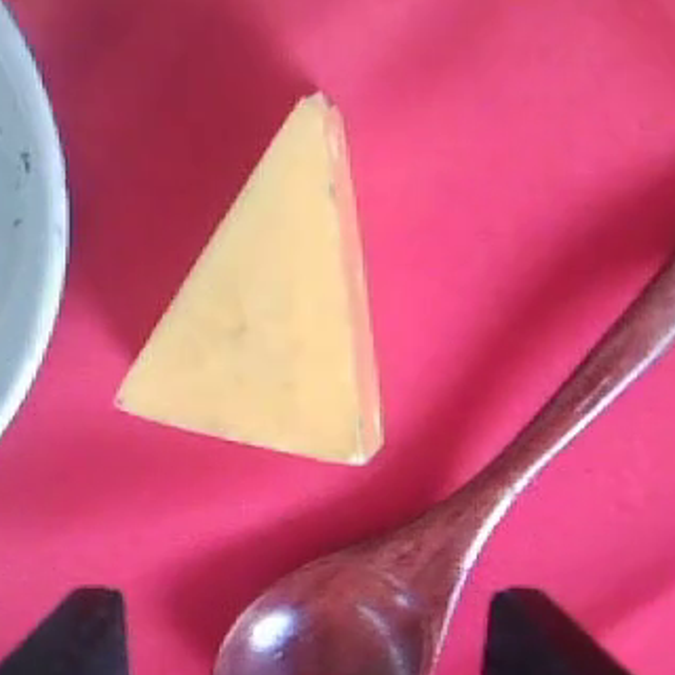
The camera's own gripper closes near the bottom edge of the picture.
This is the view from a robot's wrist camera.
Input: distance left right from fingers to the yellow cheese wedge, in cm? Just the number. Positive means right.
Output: -0.9
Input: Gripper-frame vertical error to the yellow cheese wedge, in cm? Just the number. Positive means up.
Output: +1.0
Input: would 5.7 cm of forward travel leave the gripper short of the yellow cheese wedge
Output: Yes
